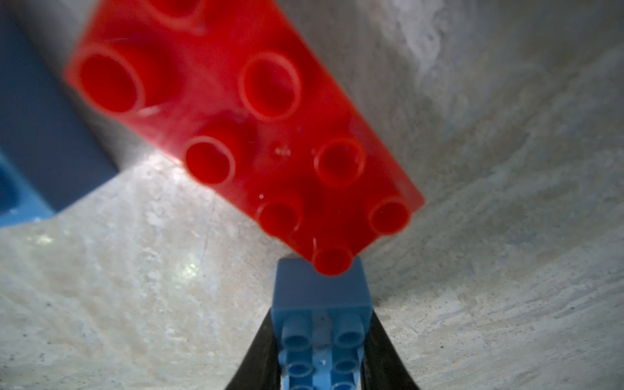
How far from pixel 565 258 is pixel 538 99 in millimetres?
76

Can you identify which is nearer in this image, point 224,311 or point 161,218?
point 161,218

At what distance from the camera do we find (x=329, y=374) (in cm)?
8.2

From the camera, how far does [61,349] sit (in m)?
0.099

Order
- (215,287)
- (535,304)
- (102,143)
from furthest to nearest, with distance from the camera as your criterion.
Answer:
(535,304) → (215,287) → (102,143)

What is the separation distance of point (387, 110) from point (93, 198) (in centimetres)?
8.8

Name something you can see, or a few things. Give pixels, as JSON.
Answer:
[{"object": "studded light-blue brick", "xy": [320, 297]}]

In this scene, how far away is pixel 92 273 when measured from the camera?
7.8 centimetres

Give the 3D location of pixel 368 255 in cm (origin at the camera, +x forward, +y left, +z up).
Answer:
(8.4, -1.9, -2.3)

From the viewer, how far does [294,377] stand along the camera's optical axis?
8.2cm

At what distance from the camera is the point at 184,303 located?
8.9cm

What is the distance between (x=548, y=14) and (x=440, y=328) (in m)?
0.121

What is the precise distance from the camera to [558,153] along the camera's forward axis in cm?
6.9

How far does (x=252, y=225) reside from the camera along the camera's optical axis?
0.073 m

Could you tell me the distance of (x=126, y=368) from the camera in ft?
0.360

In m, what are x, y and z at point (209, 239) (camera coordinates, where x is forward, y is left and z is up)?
(0.075, 0.037, -0.015)

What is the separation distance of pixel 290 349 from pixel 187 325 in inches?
2.23

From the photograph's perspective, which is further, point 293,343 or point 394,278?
point 394,278
